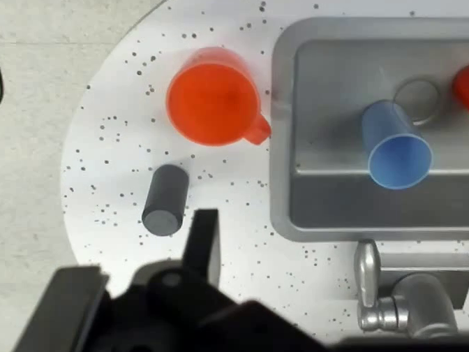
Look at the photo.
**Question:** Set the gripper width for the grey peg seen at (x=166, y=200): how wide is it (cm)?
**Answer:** 2.6 cm

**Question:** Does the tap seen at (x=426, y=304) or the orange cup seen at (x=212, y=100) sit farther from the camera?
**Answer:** the tap

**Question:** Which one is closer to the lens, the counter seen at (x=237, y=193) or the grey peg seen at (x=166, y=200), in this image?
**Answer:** the grey peg

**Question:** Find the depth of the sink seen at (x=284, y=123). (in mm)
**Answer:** 362 mm

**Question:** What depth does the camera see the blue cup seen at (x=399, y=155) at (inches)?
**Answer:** 15.2 in

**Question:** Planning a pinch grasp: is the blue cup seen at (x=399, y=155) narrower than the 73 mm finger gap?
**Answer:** yes

